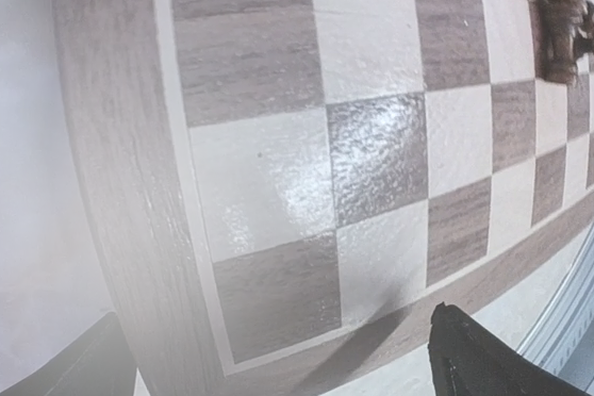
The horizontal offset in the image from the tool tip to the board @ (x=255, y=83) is 0.2 inches to the left.
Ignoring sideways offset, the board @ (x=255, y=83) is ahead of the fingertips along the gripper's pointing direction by 0.5 inches.
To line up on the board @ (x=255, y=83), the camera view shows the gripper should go up.
